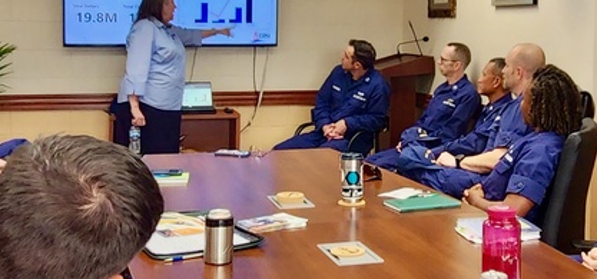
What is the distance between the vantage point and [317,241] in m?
2.51

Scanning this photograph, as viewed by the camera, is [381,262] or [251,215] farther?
[251,215]

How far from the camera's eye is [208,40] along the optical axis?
6.95 m

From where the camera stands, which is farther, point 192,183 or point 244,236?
point 192,183

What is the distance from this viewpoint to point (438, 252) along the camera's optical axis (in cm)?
234

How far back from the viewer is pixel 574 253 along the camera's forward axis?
10.8 ft

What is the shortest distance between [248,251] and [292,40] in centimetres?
499

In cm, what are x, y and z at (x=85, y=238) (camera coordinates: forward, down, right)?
(115, 13, -27)

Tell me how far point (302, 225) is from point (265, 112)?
4.65 metres

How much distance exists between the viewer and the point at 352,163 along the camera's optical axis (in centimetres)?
306

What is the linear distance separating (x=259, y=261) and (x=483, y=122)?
2593 millimetres

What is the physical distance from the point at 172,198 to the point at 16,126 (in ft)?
13.2

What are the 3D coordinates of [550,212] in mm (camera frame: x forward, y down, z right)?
(3169, 280, 962)

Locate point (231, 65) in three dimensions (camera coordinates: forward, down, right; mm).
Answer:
(7187, -631, -553)

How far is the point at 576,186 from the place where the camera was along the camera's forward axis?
314 cm

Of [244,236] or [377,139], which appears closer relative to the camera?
[244,236]

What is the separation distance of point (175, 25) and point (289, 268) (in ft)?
16.2

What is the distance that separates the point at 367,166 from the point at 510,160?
0.59 m

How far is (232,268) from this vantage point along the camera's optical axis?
226 centimetres

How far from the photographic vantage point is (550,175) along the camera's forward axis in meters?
3.19

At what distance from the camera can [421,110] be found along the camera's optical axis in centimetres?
684

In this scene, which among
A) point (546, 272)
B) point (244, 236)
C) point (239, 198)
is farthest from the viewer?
point (239, 198)

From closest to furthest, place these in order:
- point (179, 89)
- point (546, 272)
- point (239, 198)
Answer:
1. point (546, 272)
2. point (239, 198)
3. point (179, 89)
